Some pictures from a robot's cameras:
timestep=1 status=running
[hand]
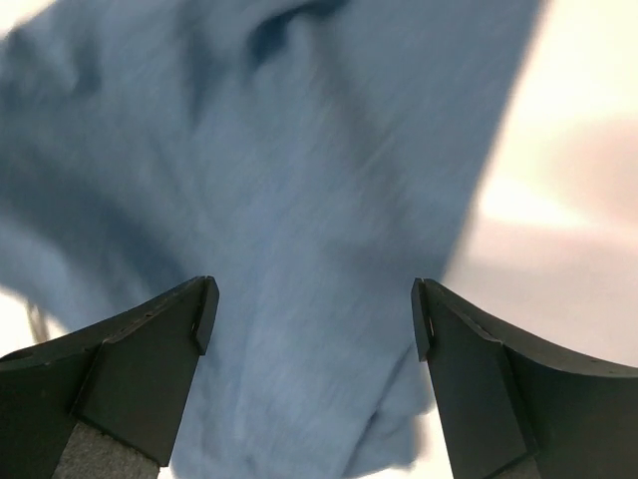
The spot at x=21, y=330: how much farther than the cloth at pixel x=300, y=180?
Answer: It's 14.4 cm deeper.
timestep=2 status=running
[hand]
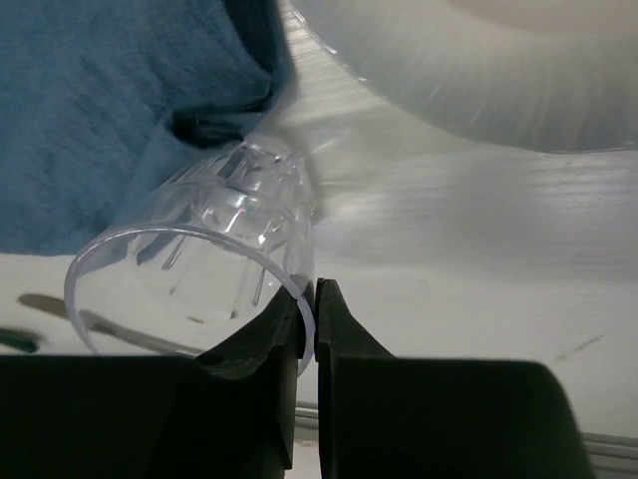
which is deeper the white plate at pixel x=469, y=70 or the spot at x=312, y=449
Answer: The spot at x=312, y=449 is farther.
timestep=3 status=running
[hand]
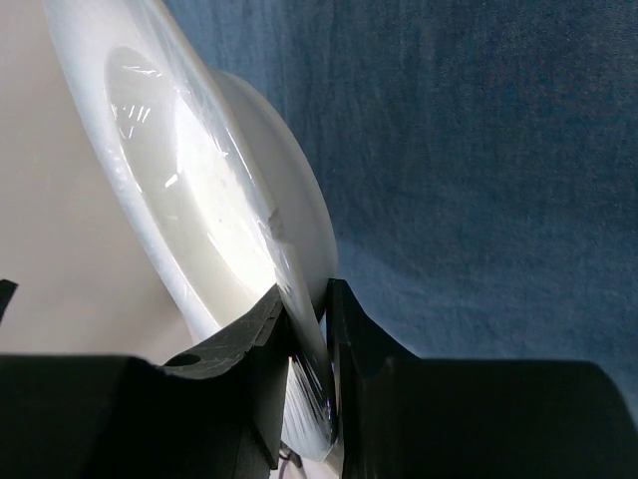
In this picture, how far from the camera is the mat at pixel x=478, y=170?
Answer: Roughly 15.7 cm from the viewpoint.
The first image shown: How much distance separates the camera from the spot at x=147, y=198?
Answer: Roughly 31.8 cm.
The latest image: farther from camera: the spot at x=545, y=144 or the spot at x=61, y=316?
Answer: The spot at x=61, y=316, I'd say.
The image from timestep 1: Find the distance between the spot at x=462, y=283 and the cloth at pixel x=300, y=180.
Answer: Approximately 12.4 cm.
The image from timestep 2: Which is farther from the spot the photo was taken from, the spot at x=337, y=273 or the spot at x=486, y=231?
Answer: The spot at x=337, y=273 is the farther one.
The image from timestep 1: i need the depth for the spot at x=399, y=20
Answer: I'd estimate 22.7 cm.
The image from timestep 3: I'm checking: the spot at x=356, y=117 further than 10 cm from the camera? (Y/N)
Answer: Y.
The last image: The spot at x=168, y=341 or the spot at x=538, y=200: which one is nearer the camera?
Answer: The spot at x=538, y=200 is closer to the camera.
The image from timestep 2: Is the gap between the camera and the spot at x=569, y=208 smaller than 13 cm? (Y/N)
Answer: N.
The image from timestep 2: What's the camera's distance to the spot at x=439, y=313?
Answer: I'd estimate 21.8 cm.
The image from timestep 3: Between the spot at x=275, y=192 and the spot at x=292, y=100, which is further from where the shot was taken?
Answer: That would be the spot at x=292, y=100.
